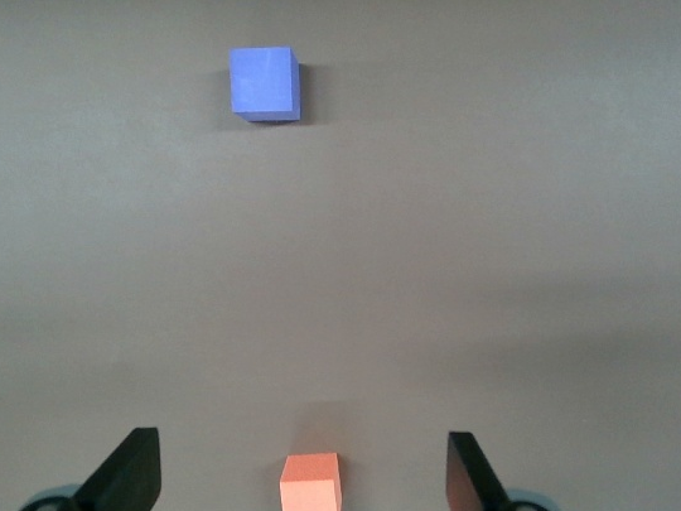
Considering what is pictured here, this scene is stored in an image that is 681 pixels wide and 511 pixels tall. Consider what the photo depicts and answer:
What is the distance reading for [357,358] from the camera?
0.562 m

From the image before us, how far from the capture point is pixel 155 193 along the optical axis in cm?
54.9

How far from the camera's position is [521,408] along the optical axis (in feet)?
1.841

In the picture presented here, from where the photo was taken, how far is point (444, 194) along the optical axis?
1.754 ft

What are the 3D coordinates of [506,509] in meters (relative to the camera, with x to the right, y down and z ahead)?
(0.036, 0.055, 0.104)

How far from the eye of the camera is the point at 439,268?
0.545m

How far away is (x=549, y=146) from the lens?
52.3 cm

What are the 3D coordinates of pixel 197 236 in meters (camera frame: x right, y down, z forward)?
(-0.162, -0.021, 0.553)

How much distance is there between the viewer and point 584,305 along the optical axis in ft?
1.781

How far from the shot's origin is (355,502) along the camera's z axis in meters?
0.586

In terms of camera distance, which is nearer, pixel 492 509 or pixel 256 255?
pixel 492 509

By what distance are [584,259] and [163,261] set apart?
1.552ft

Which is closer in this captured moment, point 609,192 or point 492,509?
point 492,509

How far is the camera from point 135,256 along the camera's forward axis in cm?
55.9

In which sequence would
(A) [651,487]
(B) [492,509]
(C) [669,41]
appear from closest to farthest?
(B) [492,509] < (C) [669,41] < (A) [651,487]

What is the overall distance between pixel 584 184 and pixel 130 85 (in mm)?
507

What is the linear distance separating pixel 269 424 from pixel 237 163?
307 millimetres

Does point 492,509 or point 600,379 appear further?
point 600,379

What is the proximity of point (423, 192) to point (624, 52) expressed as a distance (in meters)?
0.253

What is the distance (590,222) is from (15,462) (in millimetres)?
742

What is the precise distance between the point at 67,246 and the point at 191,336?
0.176m

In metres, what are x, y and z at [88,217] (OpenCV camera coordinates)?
(-0.288, -0.043, 0.555)

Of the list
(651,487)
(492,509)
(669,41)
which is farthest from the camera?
(651,487)
